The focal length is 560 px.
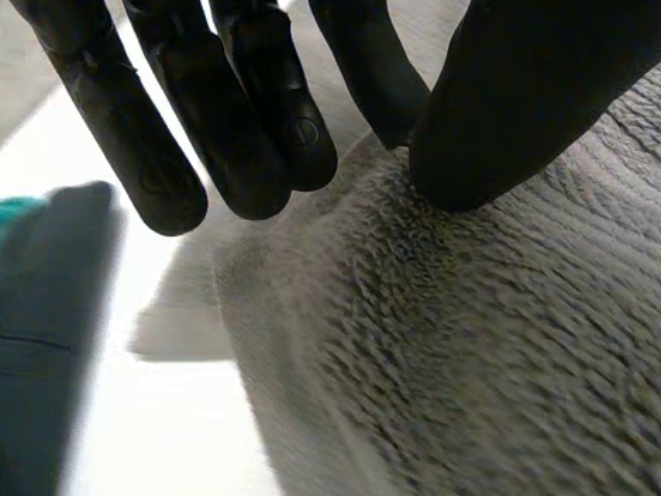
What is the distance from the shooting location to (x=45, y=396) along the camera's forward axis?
21.0cm

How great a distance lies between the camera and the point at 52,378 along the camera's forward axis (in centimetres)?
21.5

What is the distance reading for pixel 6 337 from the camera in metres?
0.215

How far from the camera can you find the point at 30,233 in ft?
0.826

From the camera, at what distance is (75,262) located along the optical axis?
0.246 metres

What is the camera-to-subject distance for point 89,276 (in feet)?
0.806

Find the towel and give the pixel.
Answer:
(544, 389)
